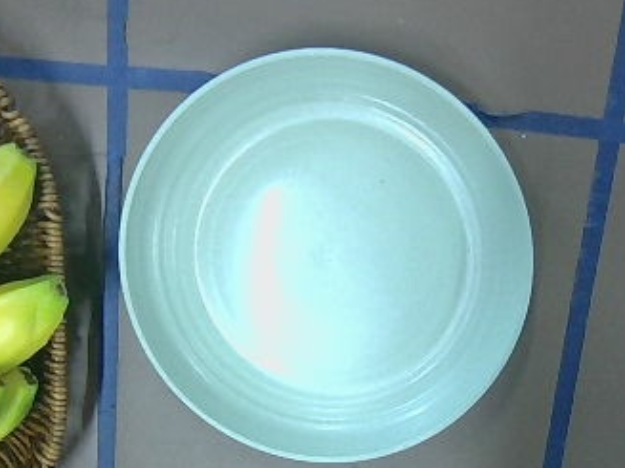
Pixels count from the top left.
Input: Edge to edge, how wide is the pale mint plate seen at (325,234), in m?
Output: 0.197
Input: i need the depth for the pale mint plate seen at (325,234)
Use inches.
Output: 17.3
